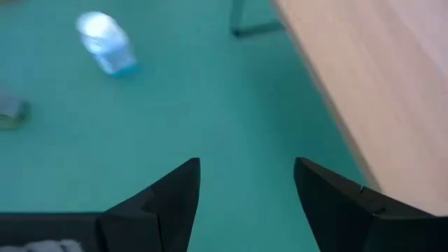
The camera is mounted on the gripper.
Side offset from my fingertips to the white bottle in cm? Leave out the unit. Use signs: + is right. -16.2
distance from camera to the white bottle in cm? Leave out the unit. 28.2
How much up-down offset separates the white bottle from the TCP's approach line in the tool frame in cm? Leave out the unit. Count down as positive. -6.0
